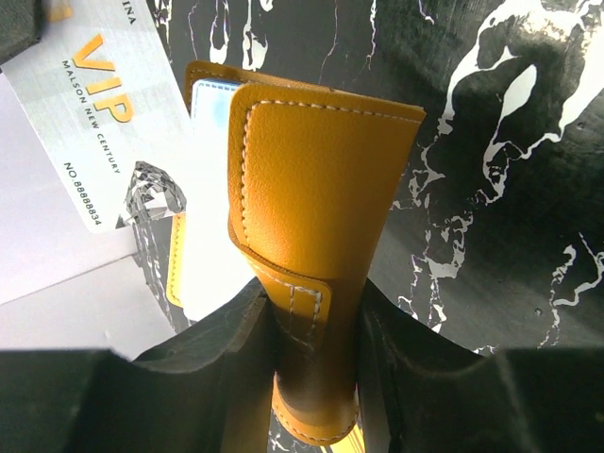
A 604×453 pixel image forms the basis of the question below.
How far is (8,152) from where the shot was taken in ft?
2.028

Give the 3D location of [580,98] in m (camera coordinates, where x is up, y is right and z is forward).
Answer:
(0.032, 0.070, 0.098)

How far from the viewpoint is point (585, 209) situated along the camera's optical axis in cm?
10.6

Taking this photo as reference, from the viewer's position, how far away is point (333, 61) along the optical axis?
0.167 meters

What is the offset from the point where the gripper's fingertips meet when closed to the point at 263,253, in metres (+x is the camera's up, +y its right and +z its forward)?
(0.013, -0.014, -0.049)

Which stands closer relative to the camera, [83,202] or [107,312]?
[83,202]

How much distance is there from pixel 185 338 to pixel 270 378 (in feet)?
0.156

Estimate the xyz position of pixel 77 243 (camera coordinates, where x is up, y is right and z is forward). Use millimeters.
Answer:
(-34, -428, 795)

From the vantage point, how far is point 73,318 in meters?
0.774

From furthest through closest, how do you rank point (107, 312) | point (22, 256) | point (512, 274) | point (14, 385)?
point (107, 312)
point (22, 256)
point (512, 274)
point (14, 385)

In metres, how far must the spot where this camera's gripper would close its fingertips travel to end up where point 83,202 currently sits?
0.089

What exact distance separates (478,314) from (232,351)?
0.361ft

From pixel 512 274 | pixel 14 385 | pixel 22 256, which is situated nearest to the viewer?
pixel 14 385

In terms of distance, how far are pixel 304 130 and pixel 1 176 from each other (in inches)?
28.12

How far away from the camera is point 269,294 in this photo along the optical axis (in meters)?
0.109

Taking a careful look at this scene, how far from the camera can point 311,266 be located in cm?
9.9

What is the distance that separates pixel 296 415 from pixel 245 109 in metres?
0.091

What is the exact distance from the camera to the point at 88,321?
0.774 meters

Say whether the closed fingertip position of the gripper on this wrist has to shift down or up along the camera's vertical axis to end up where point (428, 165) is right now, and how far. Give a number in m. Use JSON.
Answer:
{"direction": "up", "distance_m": 0.041}

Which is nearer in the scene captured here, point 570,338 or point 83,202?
point 570,338

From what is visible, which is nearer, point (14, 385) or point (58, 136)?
point (14, 385)

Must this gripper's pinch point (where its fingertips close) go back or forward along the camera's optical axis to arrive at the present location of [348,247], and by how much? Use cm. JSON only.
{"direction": "back", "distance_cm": 5.1}

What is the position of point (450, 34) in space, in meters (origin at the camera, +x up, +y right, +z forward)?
(0.058, 0.045, 0.121)

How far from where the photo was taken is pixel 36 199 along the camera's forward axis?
2.261ft

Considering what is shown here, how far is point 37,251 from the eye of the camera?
2.462ft

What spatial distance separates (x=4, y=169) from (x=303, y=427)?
69.2cm
